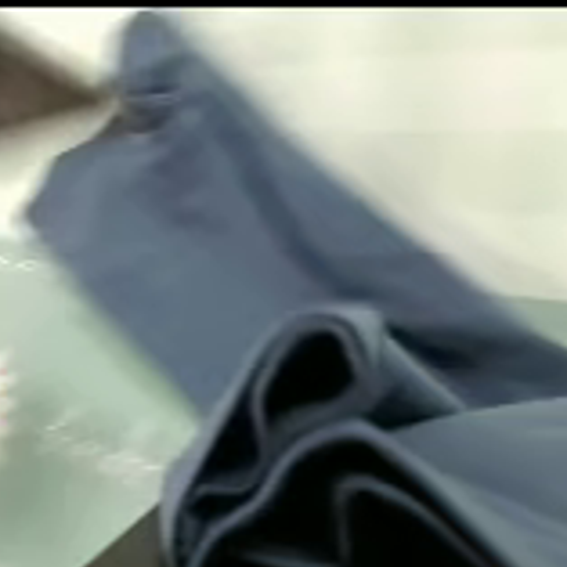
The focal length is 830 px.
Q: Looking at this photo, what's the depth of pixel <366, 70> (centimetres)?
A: The depth is 47.5 centimetres.
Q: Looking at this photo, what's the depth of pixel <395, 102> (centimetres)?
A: The depth is 46.4 centimetres.
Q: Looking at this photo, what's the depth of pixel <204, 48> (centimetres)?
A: The depth is 53.4 centimetres.
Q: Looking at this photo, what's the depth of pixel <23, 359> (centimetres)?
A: The depth is 58.8 centimetres.
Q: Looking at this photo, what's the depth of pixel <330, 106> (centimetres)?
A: The depth is 48.3 centimetres.
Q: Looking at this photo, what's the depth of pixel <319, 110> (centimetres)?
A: The depth is 48.7 centimetres.
